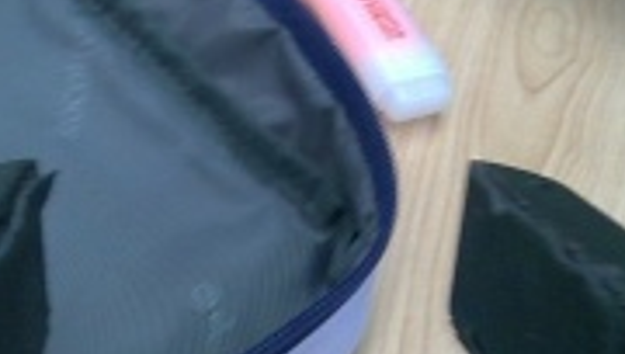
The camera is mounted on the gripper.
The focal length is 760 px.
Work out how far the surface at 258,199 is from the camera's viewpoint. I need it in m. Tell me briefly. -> The estimated depth of the surface at 258,199 from the camera is 0.190 metres.
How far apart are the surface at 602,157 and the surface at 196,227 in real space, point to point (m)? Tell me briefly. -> Taking depth into account, the surface at 602,157 and the surface at 196,227 are 0.136 metres apart.
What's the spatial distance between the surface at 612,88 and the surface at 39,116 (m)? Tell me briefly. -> The distance of the surface at 612,88 from the surface at 39,116 is about 0.186 metres.
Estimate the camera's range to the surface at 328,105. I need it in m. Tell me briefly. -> Seen from the camera, the surface at 328,105 lies at a depth of 0.189 metres.
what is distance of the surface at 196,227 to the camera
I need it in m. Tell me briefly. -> Seen from the camera, the surface at 196,227 lies at a depth of 0.182 metres.
